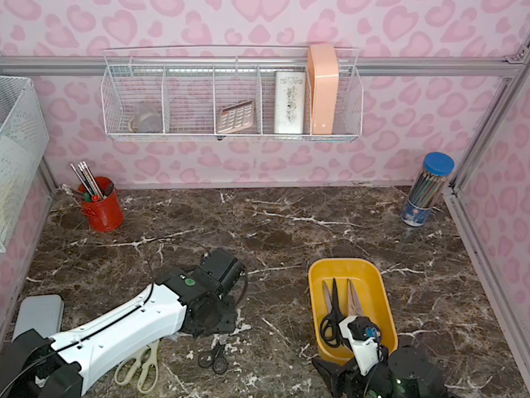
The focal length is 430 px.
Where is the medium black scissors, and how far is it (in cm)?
(213, 359), 90.5 cm
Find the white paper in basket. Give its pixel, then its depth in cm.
(9, 166), 87.7 cm
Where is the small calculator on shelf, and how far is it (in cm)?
(238, 116), 95.7 cm
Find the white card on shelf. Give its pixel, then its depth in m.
(289, 100), 0.944 m
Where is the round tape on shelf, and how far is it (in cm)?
(144, 122), 95.2 cm
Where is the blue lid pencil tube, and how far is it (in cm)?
(427, 188), 103.8 cm
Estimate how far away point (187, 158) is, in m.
1.206
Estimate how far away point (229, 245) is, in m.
1.103
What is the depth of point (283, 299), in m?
1.001
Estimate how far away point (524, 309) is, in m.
1.016
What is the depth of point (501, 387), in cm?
86.6
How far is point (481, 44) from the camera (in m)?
0.957
